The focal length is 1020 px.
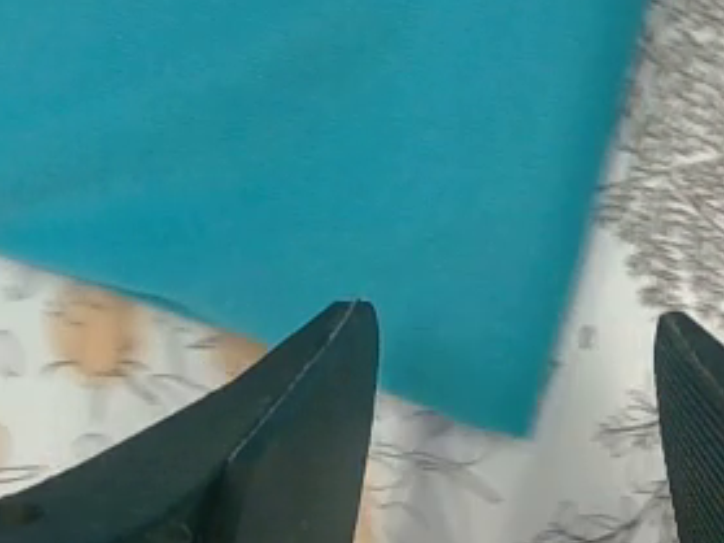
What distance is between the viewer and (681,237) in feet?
0.576

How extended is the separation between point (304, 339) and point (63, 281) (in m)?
0.098

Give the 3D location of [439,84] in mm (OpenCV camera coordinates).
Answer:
(14, -34, 186)

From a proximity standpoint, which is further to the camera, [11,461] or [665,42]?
[11,461]

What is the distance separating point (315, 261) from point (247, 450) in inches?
3.91

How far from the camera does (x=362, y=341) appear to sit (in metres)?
0.142

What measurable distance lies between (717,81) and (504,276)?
0.170 feet

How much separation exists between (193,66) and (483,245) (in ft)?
0.218

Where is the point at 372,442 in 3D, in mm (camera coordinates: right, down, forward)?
(2, 31, 193)

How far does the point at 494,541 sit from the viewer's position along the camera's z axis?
0.606ft

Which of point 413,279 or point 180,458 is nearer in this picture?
point 180,458

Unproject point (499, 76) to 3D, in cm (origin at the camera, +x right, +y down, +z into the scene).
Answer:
(2.5, -3.5, 18.2)

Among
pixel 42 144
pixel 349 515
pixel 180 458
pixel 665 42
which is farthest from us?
pixel 42 144

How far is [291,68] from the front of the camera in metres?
0.194

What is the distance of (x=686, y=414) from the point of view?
114 millimetres

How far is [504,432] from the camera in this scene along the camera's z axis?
18.3cm

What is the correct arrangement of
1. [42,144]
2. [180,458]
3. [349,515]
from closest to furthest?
[180,458] → [349,515] → [42,144]

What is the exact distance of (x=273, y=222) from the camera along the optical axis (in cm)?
19.4

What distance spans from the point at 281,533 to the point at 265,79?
115 mm

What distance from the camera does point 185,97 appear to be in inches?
7.89

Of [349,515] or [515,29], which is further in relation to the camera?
[515,29]

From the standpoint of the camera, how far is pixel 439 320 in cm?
18.4

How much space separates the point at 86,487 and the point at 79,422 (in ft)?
0.426
